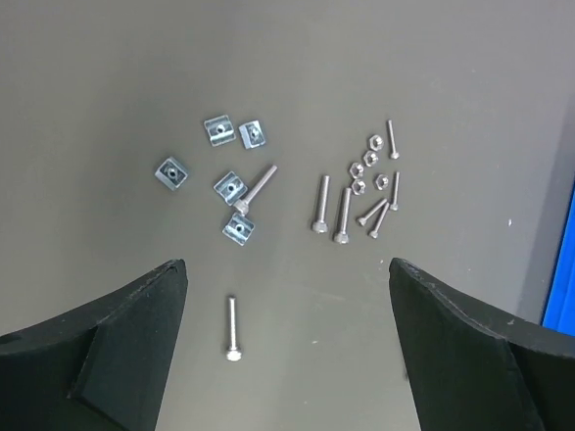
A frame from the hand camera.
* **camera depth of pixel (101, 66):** 274 mm
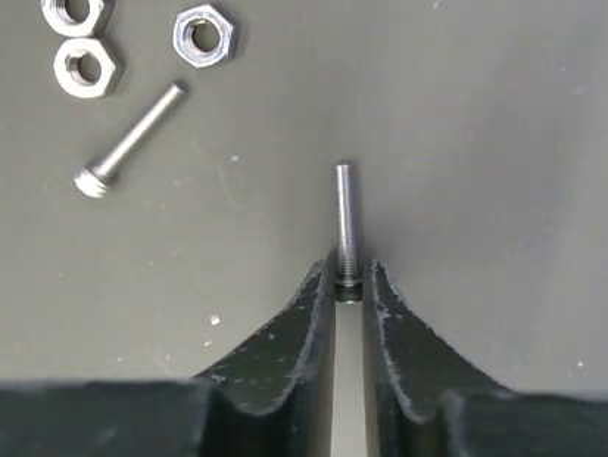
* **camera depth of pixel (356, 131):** 140 mm
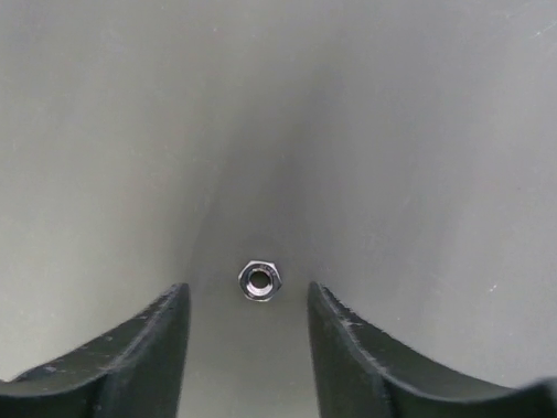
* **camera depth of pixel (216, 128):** 148 mm
